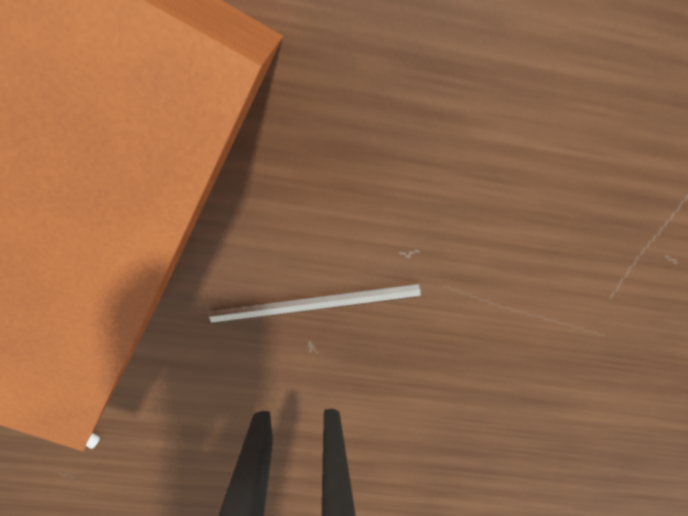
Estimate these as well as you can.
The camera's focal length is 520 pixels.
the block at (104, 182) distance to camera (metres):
0.08
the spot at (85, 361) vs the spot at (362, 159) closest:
spot at (85, 361)
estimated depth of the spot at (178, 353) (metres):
0.18
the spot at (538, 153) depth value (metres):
0.15
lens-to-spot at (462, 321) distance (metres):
0.18
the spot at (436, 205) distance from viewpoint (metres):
0.16
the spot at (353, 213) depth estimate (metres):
0.16
